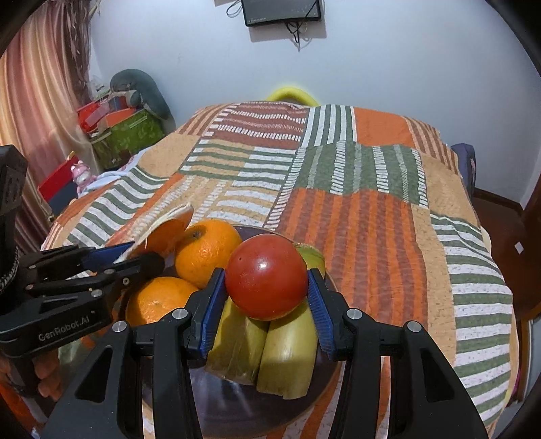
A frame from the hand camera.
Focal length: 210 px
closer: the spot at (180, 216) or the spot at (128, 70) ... The spot at (180, 216).
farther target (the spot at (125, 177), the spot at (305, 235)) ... The spot at (125, 177).
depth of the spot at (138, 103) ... 112 cm.
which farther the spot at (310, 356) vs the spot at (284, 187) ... The spot at (284, 187).
